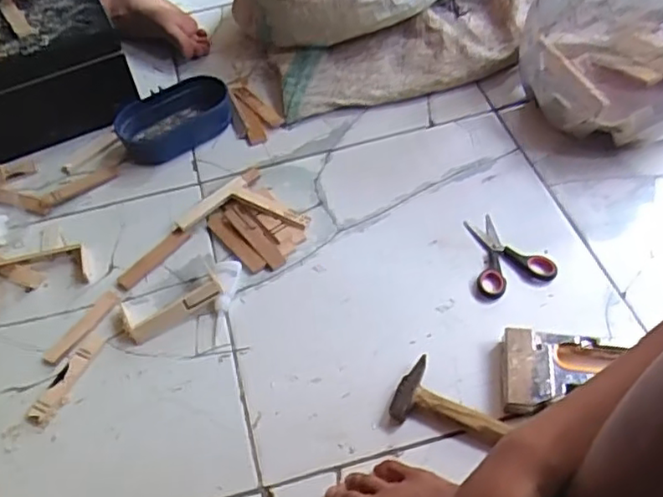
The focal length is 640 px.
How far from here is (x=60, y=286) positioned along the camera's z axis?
717 millimetres

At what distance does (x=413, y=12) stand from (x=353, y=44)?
0.091m

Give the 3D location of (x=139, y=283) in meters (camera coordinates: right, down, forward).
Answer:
(-0.216, 0.039, 0.716)

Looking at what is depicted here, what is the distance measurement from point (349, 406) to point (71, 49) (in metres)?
0.544

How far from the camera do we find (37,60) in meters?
0.778

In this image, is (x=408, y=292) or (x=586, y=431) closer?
(x=586, y=431)

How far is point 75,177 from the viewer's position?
82.6cm

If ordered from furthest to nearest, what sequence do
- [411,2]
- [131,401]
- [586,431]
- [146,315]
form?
1. [411,2]
2. [146,315]
3. [131,401]
4. [586,431]

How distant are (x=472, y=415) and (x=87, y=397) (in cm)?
37.2

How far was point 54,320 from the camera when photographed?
69.3 centimetres

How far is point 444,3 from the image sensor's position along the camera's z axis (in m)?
0.902

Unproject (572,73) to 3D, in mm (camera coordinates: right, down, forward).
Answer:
(279, -203, 750)

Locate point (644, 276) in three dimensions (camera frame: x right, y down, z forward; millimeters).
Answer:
(326, 29, 674)

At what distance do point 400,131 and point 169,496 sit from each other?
522 millimetres

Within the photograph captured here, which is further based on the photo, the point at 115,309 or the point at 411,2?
the point at 411,2

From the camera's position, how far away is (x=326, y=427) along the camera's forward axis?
60.0 centimetres

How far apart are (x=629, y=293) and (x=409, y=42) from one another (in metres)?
0.444

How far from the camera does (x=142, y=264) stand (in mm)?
725

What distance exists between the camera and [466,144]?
2.696ft

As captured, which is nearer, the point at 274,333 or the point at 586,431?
the point at 586,431

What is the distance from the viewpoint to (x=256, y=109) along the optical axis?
0.881 m

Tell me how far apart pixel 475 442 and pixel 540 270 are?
20.8 centimetres

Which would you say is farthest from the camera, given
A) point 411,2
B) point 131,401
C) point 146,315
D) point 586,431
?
point 411,2
